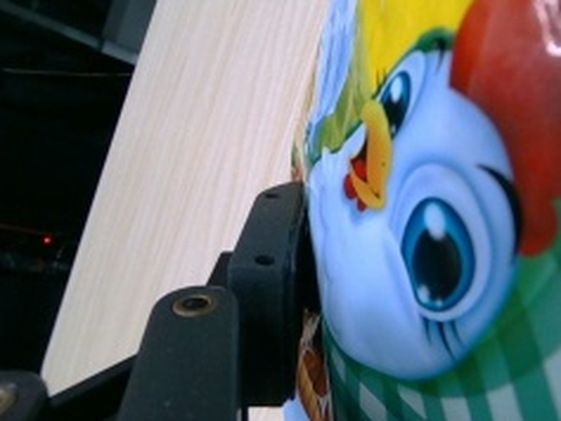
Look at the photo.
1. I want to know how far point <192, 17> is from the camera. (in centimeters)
Its depth is about 40.8 centimeters.
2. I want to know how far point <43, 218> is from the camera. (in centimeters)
Its depth is about 178.1 centimeters.
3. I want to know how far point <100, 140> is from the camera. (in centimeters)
Its depth is about 175.5 centimeters.
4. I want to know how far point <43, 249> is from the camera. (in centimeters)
Its depth is about 179.0 centimeters.
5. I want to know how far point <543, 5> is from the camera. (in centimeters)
Its depth is about 4.3 centimeters.
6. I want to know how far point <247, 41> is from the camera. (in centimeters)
Its depth is about 32.7 centimeters.
